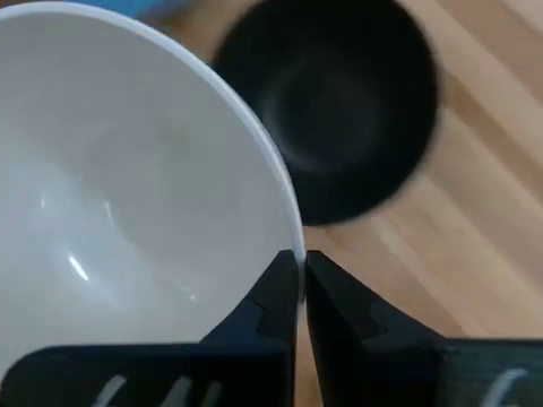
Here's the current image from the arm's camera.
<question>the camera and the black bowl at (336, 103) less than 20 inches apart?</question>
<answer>Yes</answer>
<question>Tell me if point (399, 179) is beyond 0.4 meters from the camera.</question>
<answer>No</answer>
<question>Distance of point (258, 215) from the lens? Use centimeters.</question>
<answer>12.8 centimeters</answer>
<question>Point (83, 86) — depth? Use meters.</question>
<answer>0.127 meters</answer>
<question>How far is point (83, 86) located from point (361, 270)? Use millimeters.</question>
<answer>257 millimeters</answer>
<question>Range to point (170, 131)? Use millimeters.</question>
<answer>138 millimeters</answer>
